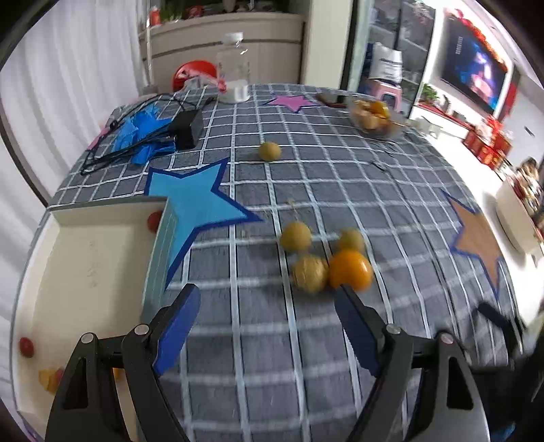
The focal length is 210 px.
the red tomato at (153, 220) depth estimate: 7.1 in
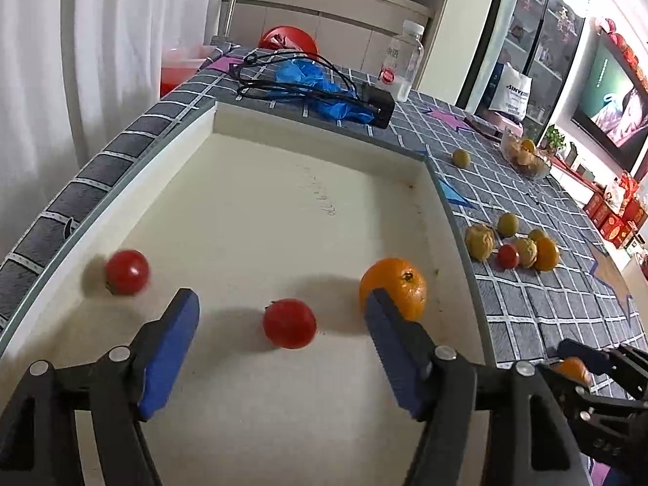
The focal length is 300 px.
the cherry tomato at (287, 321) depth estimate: 4.8 in
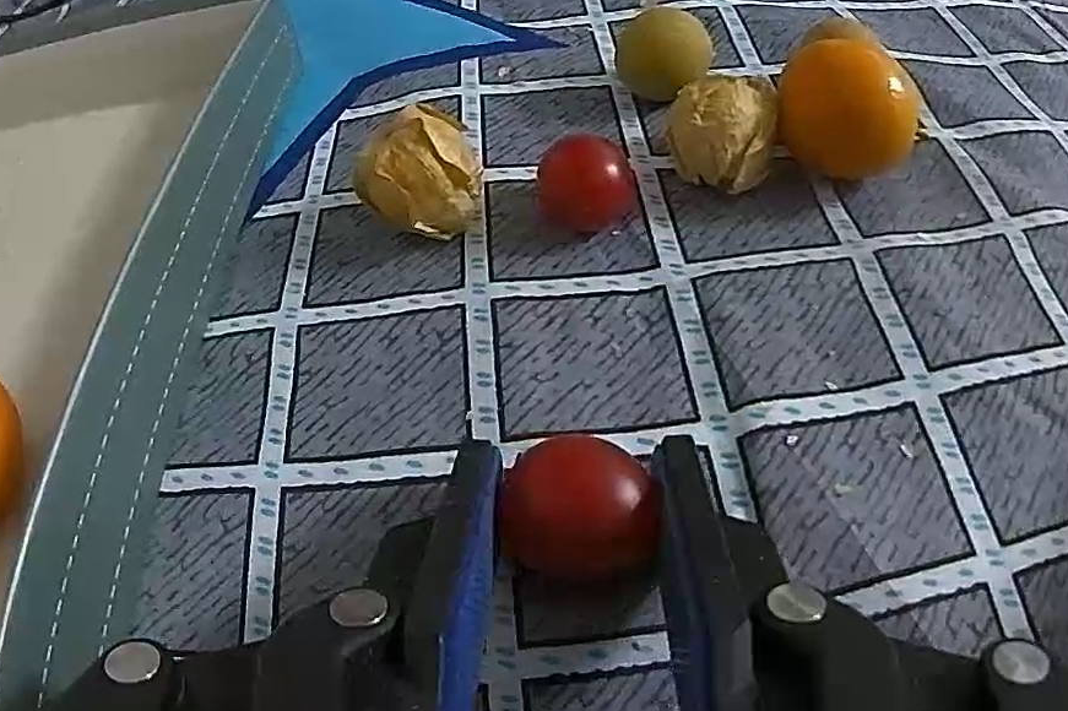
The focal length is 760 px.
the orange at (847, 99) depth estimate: 6.4 in
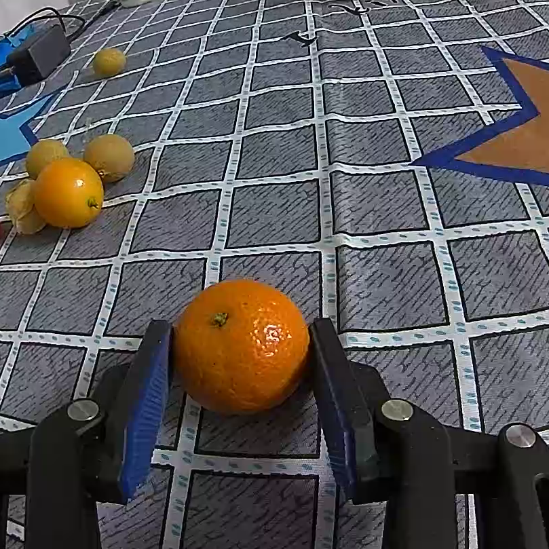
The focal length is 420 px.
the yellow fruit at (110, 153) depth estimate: 8.0 in
